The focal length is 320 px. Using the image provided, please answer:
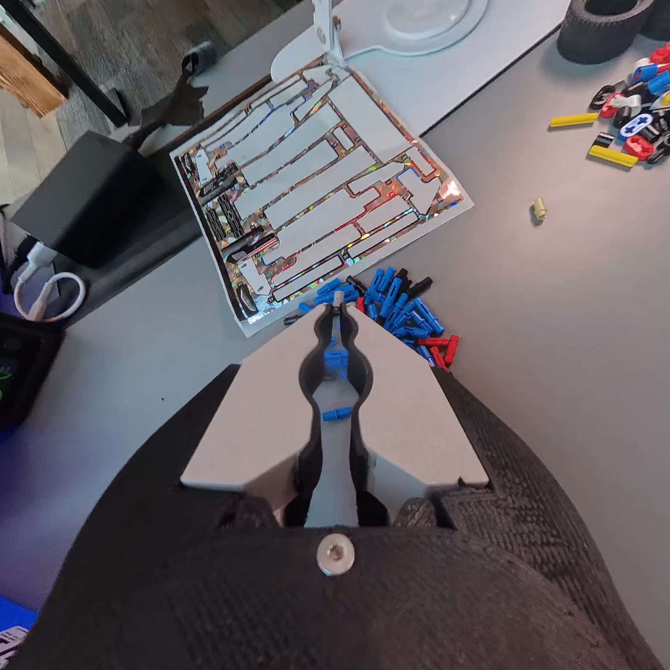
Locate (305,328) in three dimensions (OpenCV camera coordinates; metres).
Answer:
(-0.010, -0.002, 0.114)

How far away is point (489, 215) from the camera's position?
188 millimetres

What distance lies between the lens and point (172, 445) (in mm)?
72

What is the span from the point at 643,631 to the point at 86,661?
0.182m

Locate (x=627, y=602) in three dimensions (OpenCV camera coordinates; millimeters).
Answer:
(114, 104, 123)

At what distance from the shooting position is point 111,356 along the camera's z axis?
0.745ft

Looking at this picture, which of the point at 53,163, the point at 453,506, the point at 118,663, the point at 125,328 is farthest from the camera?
the point at 53,163

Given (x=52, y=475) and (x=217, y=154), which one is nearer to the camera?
(x=52, y=475)

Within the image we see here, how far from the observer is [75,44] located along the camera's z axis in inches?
75.74

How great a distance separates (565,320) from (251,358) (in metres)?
0.156

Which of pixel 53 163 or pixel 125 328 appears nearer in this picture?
pixel 125 328

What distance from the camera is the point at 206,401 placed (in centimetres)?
8.3

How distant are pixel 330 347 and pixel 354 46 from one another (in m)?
0.244

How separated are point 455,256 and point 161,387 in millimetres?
202

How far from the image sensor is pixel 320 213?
0.215 m

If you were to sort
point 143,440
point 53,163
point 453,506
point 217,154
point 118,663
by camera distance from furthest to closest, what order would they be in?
point 53,163 > point 217,154 > point 143,440 > point 453,506 > point 118,663

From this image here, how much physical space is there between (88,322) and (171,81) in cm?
190.0

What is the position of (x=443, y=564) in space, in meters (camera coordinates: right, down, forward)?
(0.017, 0.035, 0.049)

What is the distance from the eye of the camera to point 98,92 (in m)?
1.373

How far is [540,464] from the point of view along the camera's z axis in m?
0.068

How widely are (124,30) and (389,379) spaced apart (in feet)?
9.030

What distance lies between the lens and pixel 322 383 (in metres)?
0.182
